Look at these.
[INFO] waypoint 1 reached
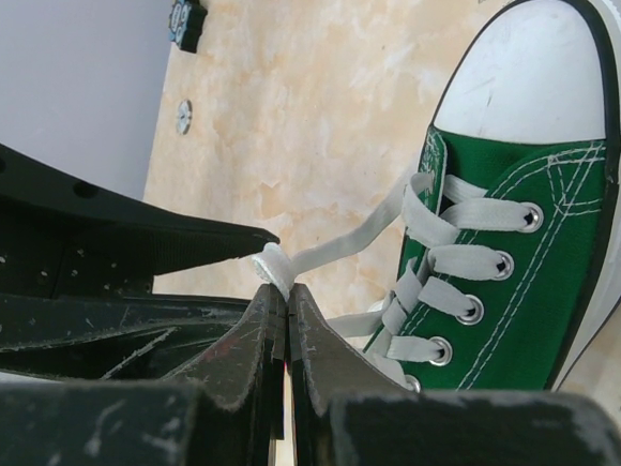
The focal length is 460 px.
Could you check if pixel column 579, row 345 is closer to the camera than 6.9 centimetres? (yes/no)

no

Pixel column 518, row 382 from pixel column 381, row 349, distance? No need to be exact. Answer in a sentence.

My estimate is 5 centimetres.

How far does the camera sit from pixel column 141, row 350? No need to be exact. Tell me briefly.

18 centimetres or so.

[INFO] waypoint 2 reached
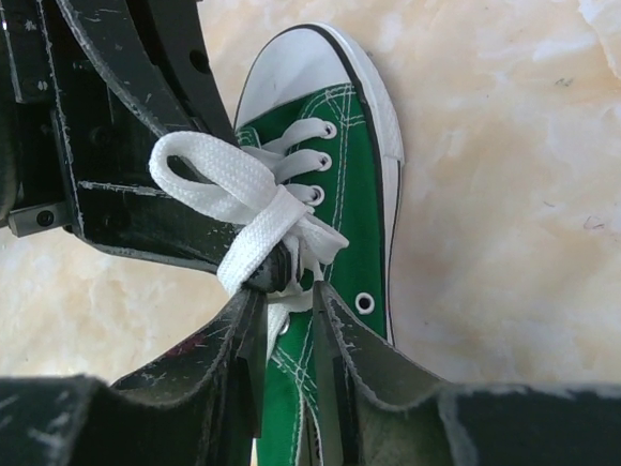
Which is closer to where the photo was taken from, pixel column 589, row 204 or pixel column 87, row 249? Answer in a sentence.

Pretty sure it's pixel column 589, row 204.

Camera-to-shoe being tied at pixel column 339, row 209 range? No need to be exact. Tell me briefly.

19 centimetres from the camera.

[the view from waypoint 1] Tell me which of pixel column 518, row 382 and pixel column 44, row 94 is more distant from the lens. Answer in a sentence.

That's pixel column 44, row 94.

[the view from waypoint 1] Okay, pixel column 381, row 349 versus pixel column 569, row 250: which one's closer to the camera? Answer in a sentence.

The closer one is pixel column 569, row 250.

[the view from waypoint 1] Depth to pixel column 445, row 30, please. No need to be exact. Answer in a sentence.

It's roughly 23 centimetres from the lens.

